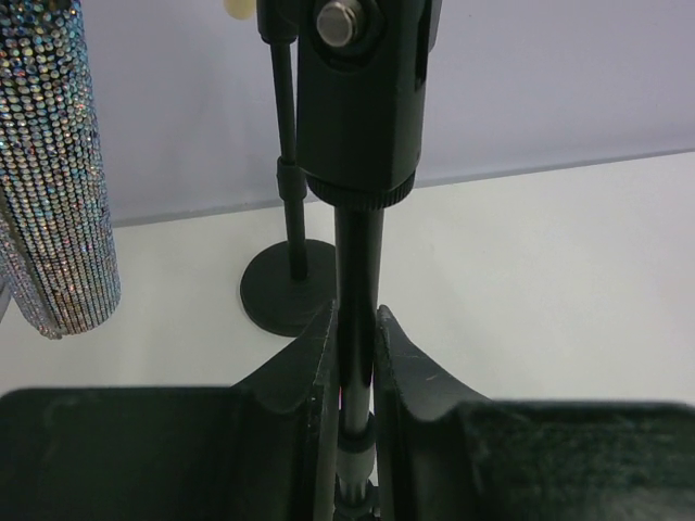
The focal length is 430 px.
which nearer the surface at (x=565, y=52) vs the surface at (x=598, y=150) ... the surface at (x=565, y=52)
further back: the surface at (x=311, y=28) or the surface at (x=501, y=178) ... the surface at (x=501, y=178)
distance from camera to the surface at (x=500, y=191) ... 21 in
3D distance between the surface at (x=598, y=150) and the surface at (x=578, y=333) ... 14 in
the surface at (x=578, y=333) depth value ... 15 in
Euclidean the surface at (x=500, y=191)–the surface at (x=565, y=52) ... 7 in
